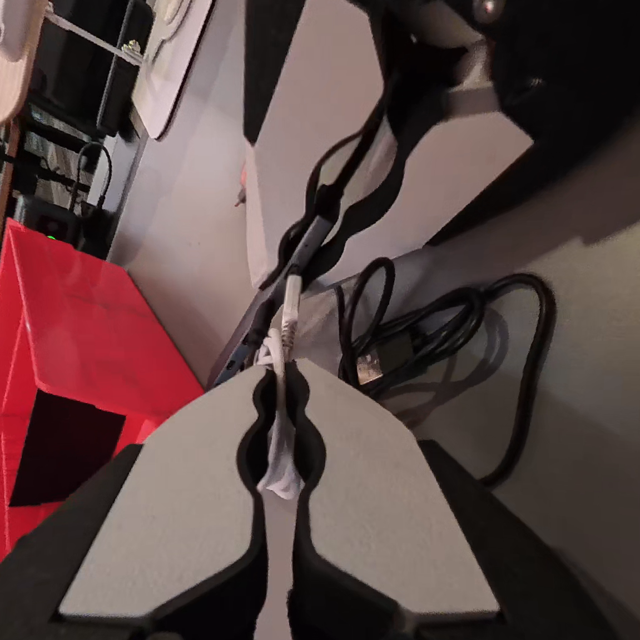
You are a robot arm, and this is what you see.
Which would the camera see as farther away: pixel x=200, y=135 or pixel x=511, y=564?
pixel x=200, y=135
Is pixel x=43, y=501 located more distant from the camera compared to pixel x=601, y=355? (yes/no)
yes
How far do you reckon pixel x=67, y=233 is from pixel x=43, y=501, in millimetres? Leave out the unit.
304
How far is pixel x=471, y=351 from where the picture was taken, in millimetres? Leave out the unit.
154
